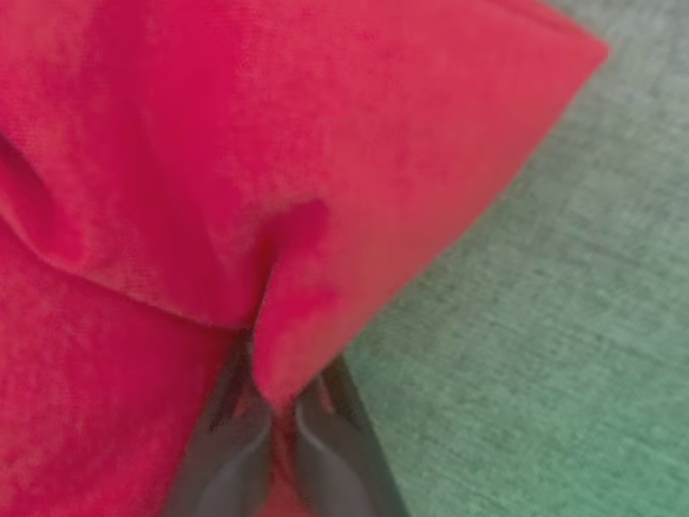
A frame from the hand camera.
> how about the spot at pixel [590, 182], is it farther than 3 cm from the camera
Yes
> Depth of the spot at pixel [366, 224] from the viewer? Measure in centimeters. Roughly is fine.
7 cm
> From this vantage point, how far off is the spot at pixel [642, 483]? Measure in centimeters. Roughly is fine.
9 cm
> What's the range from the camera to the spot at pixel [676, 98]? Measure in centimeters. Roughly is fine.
8 cm
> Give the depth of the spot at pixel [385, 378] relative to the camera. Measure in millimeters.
89 mm
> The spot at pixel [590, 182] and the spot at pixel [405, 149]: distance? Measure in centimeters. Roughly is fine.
3 cm
